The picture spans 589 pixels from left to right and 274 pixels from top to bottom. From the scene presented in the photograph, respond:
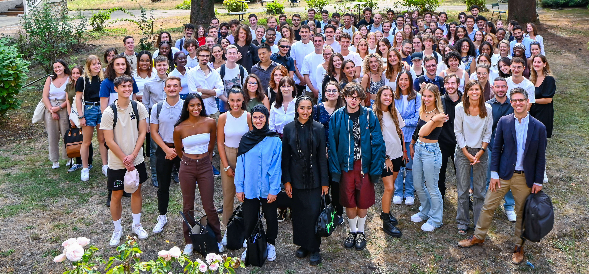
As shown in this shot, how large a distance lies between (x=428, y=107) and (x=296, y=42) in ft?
13.6

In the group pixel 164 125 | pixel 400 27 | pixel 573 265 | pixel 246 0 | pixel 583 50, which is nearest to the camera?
pixel 573 265

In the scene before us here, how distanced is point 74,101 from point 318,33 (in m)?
4.14

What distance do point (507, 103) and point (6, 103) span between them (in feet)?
30.0

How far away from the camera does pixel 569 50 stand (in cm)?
1441

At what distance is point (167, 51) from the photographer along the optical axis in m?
7.97

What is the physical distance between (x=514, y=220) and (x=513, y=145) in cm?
145

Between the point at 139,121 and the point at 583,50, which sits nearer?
the point at 139,121

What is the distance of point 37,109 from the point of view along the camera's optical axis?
745 centimetres

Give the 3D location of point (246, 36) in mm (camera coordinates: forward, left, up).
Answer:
(8406, 898, 1869)

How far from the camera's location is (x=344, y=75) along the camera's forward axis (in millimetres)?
6520

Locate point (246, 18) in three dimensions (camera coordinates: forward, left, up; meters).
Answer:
(23.03, 2.45, 6.01)

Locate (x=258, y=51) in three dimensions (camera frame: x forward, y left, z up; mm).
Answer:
(7500, 603, 1410)

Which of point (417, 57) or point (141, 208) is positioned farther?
point (417, 57)

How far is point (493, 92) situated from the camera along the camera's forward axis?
6168 mm

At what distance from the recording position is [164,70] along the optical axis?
6.64m

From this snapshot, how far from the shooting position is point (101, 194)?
661 centimetres

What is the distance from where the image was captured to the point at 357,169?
4.94m

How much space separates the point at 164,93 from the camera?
22.4ft

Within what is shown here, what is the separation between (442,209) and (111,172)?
3.97 metres

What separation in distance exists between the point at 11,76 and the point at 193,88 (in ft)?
15.4

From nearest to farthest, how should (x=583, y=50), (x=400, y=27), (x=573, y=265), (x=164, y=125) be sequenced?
(x=573, y=265), (x=164, y=125), (x=400, y=27), (x=583, y=50)

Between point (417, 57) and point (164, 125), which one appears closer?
point (164, 125)
